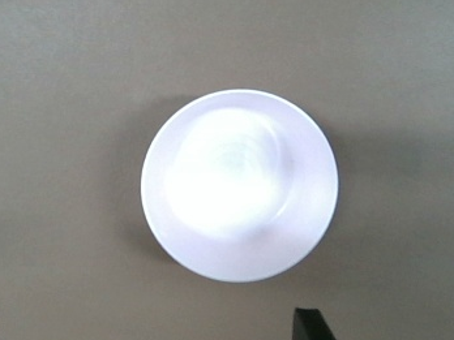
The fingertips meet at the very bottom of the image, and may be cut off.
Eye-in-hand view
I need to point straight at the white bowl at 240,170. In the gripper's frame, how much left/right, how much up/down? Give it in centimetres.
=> right: 5.4 centimetres / up: 3.0 centimetres
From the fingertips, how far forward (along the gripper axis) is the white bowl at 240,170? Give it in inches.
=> 7.4 inches
